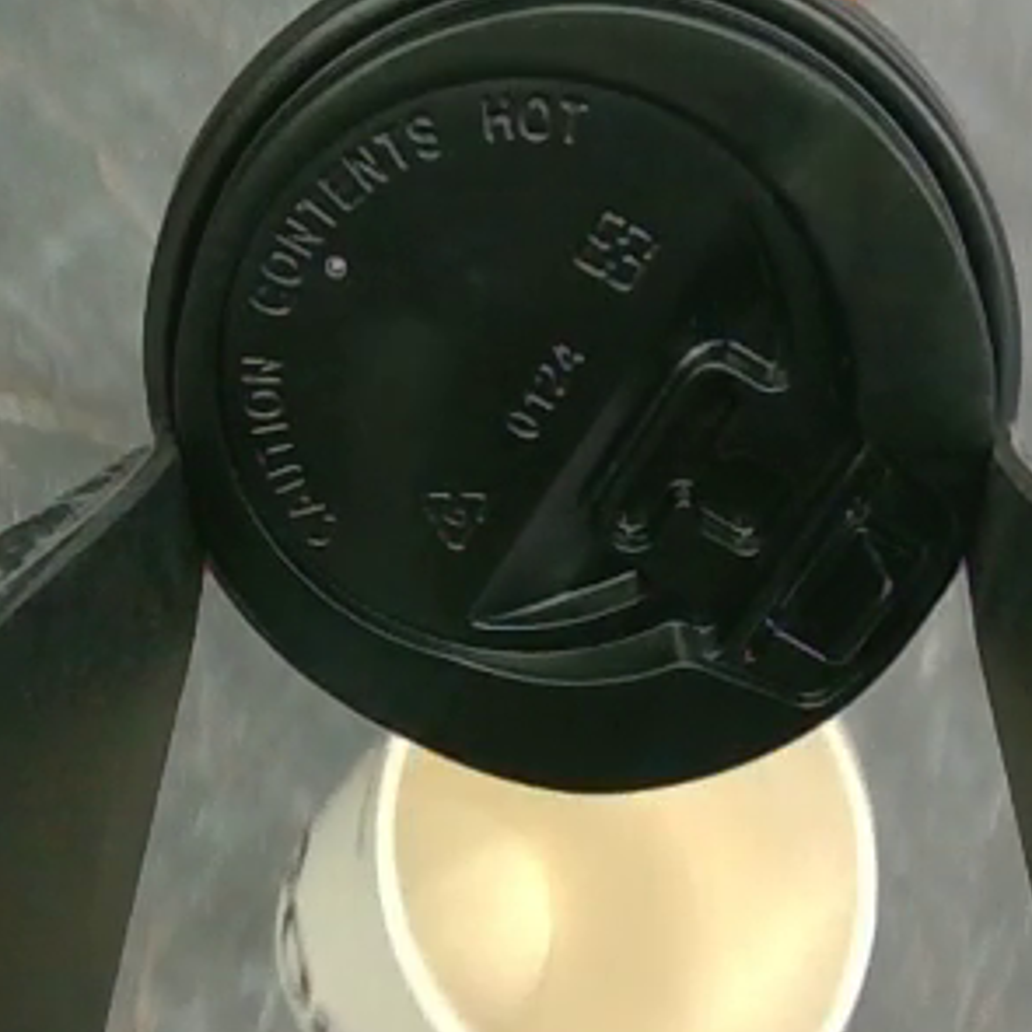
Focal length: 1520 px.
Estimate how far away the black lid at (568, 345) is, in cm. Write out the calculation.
Physical size ≈ 8.0 cm
Opposite edges: (180, 190), (973, 508)
Apparent size = √((973 - 180)² + (508 - 190)²) = 854 px
Depth = focal length · physical size / apparent size = 1520 · 8.0 / 854 = 14.2 cm
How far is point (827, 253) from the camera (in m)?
0.14
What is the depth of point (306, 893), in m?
0.29
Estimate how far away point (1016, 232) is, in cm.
52.9
